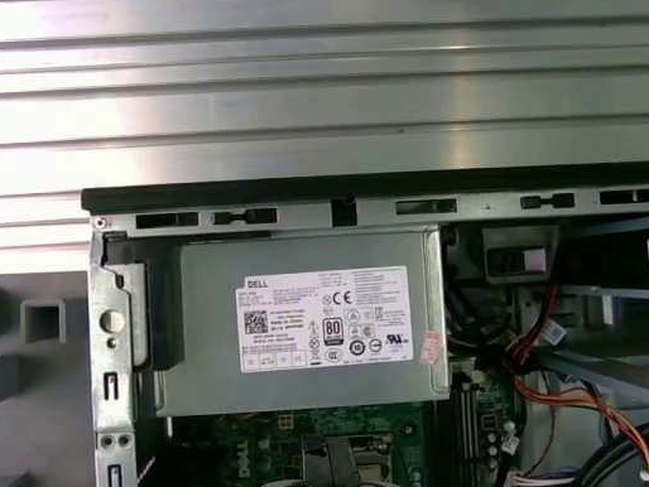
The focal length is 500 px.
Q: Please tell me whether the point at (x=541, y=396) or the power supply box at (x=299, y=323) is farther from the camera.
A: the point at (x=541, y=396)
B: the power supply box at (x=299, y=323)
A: A: the point at (x=541, y=396)
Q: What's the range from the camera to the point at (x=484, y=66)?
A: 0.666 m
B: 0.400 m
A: B: 0.400 m
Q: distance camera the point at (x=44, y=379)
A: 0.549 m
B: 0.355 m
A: B: 0.355 m
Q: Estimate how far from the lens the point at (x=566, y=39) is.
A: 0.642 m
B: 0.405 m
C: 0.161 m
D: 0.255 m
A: B: 0.405 m
